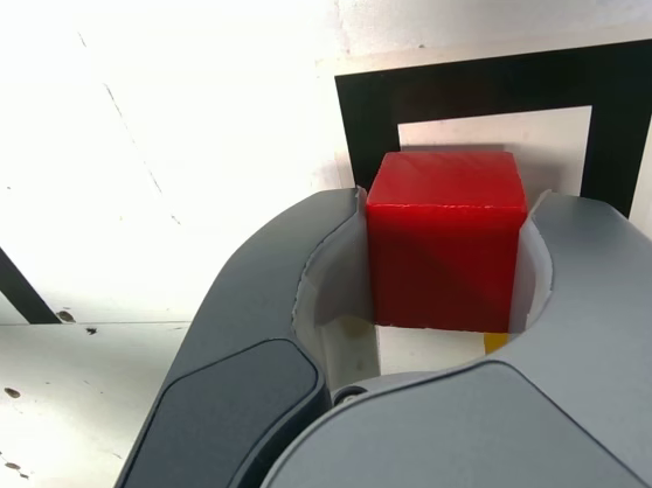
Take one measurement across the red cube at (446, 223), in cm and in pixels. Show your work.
True size ~ 5.2 cm
Edges: (446, 152), (446, 328)
Size in the image = 328 - 152 = 176 px
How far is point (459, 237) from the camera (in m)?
0.111
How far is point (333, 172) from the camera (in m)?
0.165
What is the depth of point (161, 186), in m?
0.177
